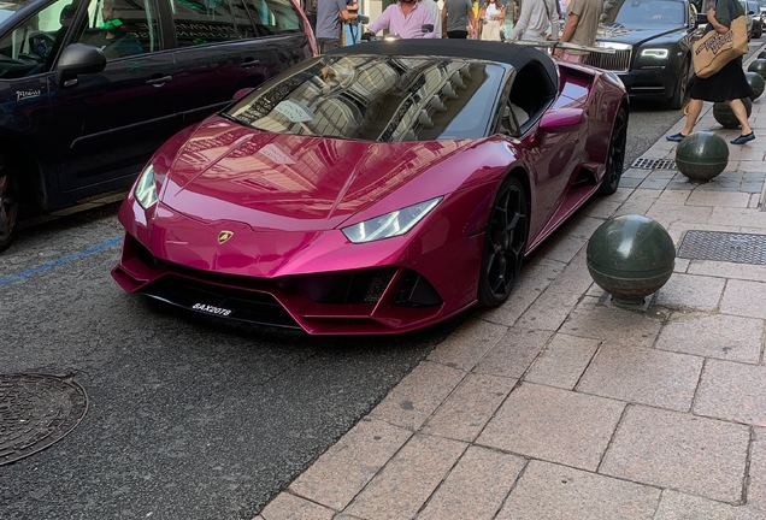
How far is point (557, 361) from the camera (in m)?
3.81
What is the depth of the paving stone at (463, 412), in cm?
338.9
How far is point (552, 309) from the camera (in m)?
4.41
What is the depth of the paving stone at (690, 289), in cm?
461.7
